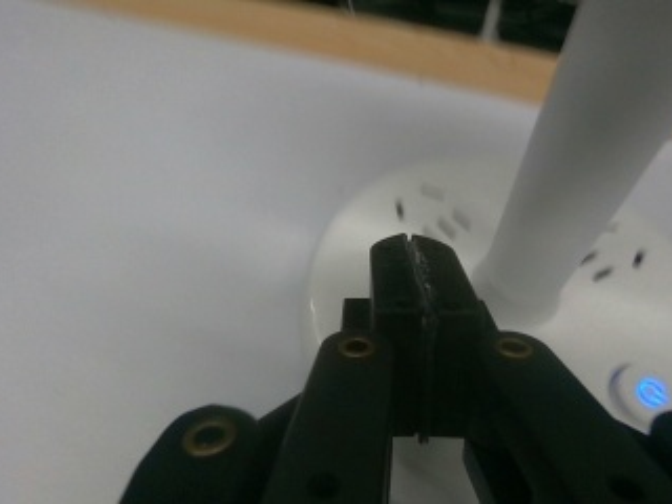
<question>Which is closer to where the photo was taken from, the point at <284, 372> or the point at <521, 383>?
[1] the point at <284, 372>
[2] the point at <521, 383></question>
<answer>2</answer>
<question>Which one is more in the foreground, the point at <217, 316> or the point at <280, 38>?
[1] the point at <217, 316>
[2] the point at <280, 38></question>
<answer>1</answer>
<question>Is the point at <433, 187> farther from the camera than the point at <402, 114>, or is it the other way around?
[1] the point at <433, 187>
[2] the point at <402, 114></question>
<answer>2</answer>
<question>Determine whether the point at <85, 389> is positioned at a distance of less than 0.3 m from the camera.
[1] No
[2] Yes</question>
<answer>2</answer>
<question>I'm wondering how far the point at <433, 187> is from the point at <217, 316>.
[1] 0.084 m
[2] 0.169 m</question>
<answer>1</answer>
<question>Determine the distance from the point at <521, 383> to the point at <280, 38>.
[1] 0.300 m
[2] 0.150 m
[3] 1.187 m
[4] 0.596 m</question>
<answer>1</answer>
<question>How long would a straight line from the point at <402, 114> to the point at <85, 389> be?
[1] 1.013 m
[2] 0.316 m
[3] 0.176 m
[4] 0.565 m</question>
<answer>3</answer>
